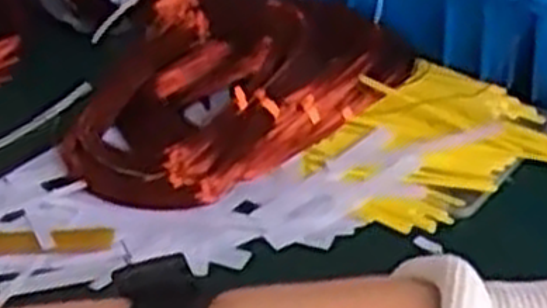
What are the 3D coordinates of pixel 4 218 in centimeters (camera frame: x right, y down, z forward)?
(-15.9, 3.8, 63.4)

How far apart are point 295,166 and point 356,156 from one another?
3.8 centimetres

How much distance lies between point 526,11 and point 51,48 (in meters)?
0.323

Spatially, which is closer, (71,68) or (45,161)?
(45,161)

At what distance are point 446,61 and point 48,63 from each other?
27.6cm

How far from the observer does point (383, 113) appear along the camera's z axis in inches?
26.78

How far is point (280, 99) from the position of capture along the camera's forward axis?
2.176 feet

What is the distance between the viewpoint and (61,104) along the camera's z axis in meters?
0.719

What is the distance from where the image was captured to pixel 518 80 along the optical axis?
2.330 ft

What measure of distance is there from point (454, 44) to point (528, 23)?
6.2 centimetres

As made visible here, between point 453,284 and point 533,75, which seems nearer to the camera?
point 453,284

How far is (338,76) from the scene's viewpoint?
26.76 inches

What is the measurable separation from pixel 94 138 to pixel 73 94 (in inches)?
3.24

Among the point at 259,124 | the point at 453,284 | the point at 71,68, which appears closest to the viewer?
the point at 453,284

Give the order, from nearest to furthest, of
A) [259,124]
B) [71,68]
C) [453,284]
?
1. [453,284]
2. [259,124]
3. [71,68]

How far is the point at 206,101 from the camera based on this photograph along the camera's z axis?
28.51 inches

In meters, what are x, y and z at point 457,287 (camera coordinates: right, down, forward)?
(0.045, 0.033, 0.270)

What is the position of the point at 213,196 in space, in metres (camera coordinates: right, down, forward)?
(-0.035, 0.024, 0.622)

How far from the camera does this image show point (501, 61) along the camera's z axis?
70.9 cm

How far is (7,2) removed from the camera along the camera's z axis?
2.506 feet

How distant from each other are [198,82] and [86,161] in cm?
10.9

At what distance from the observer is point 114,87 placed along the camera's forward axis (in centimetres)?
71.2
